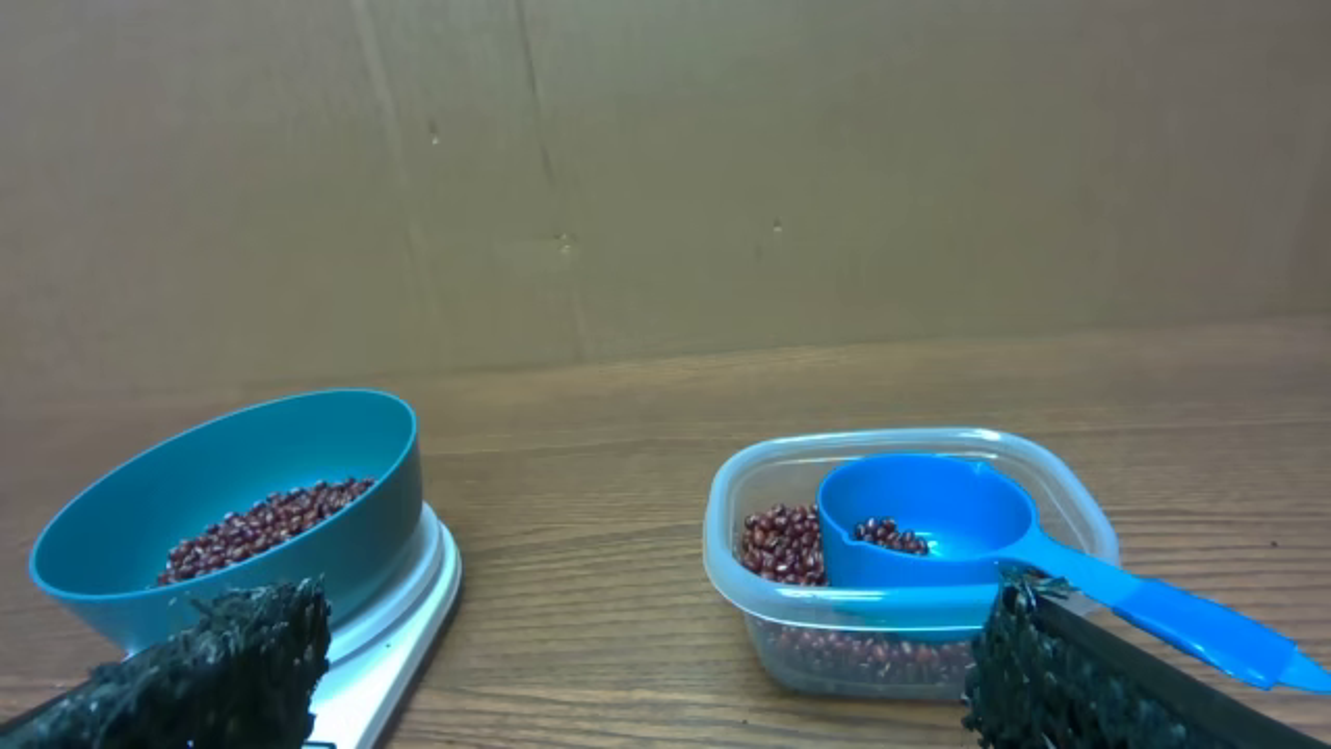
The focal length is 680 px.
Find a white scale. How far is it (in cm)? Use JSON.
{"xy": [385, 637], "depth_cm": 32.4}
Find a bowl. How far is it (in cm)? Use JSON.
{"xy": [325, 435], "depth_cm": 40.1}
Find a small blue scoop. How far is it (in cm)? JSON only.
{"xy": [945, 496], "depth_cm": 32.0}
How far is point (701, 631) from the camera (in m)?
0.332
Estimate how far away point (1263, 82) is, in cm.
49.4
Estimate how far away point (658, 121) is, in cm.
56.0
